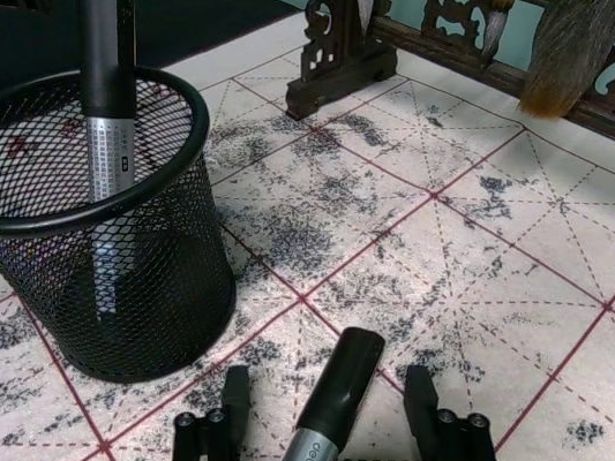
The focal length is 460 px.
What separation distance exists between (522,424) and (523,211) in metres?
0.121

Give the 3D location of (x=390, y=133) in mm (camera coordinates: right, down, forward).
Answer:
(55, -65, 304)

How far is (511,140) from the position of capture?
0.296 metres

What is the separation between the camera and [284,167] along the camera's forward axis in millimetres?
282

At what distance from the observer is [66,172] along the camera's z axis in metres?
0.197

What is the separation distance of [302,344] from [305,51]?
0.634 ft

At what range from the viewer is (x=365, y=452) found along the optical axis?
167mm

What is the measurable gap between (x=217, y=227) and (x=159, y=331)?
0.150 feet

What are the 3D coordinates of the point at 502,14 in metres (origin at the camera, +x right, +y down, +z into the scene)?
(0.093, -0.103, 0.217)

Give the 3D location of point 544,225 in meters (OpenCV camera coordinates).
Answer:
(0.127, -0.003, 0.243)

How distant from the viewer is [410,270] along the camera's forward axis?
22.4 cm

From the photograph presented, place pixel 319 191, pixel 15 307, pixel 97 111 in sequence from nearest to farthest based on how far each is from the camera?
pixel 97 111 → pixel 15 307 → pixel 319 191

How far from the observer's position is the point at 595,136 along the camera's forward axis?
0.297m

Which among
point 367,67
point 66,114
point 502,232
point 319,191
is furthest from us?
point 367,67

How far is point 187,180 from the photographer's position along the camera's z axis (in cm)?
14.7

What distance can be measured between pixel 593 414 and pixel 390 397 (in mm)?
78

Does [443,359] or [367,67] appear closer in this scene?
[443,359]

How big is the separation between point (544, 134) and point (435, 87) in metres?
0.087

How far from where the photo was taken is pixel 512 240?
235mm

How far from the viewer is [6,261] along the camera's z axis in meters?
0.134

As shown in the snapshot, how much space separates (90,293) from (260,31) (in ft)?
1.117

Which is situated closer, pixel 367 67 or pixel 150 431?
pixel 150 431

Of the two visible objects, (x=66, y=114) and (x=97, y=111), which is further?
(x=66, y=114)
